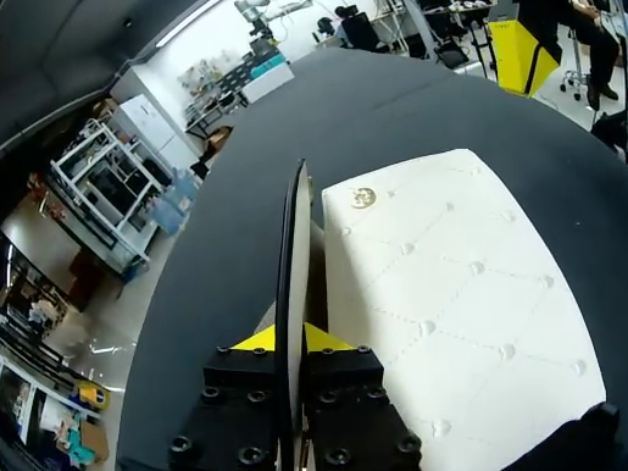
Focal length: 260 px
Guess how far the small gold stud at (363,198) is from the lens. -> 179 mm.
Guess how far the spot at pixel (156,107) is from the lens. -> 4312 mm.
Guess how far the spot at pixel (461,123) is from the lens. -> 283 mm.
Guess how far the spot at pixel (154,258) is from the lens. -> 2999 mm.
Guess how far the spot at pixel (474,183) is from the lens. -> 144 mm.
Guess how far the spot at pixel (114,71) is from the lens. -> 3671 mm.
